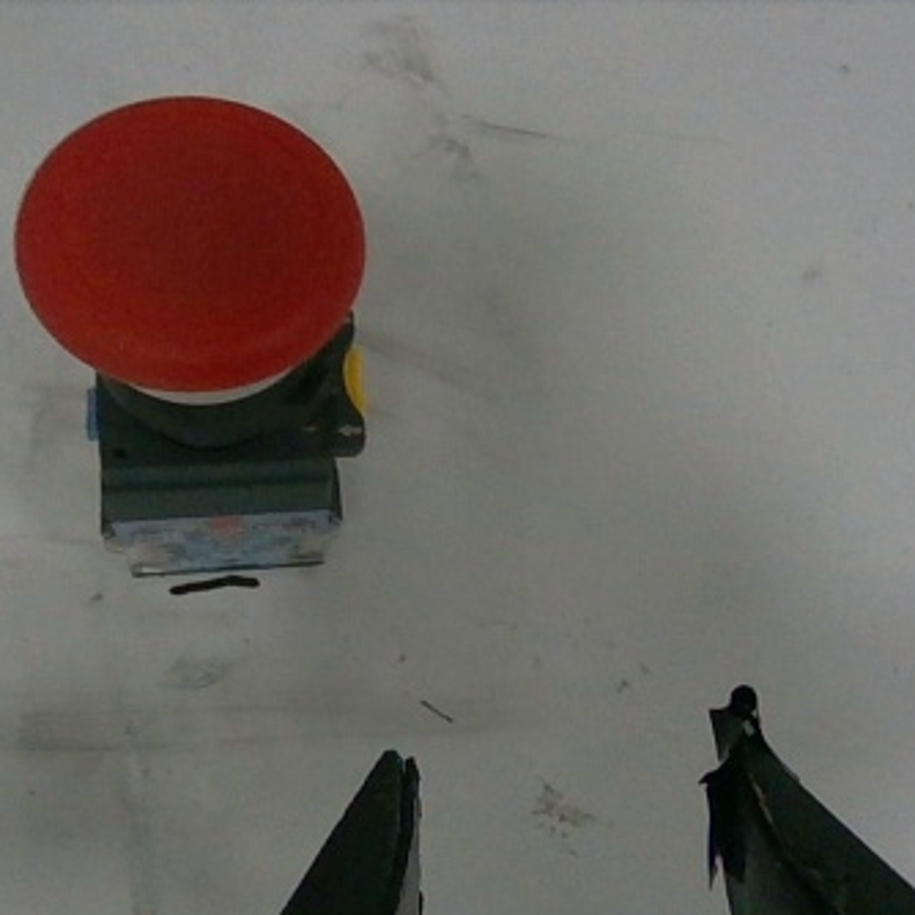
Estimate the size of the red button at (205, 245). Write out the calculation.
Real span ≈ 3.7 cm
Opposite edges: (17, 245), (362, 245)
Span in the image = 362 - 17 = 345 px
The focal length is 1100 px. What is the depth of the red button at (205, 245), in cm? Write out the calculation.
Depth = focal length * real span / span in the image = 1100 * 3.7 / 345 = 11.8 cm
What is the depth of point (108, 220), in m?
0.119
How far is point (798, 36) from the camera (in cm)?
24.8
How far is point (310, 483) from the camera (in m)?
0.155
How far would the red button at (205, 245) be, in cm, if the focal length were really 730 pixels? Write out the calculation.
Depth = focal length * real span / span in the image = 730 * 3.7 / 345 = 7.8 cm
